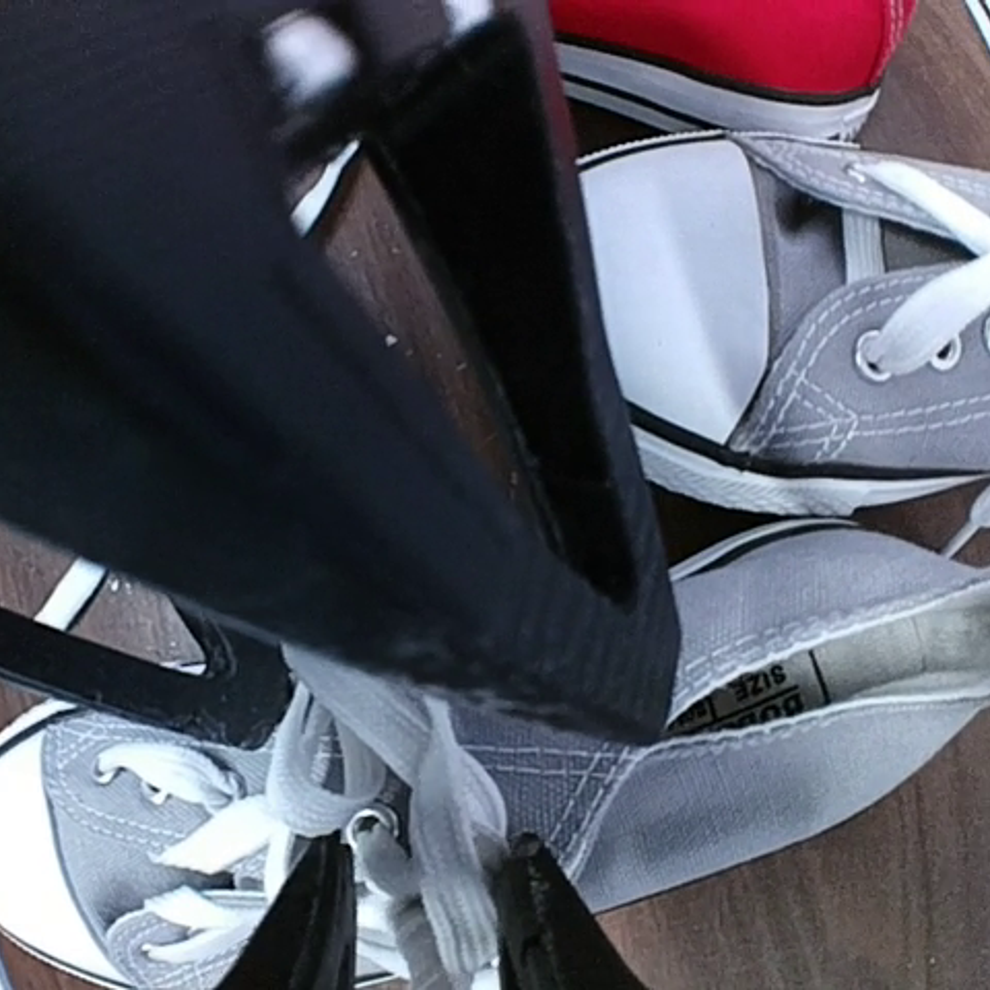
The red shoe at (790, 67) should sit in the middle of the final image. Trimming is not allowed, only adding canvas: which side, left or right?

right

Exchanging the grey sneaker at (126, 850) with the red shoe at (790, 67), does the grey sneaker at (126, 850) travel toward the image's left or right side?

right

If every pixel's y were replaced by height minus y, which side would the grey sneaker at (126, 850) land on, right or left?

left

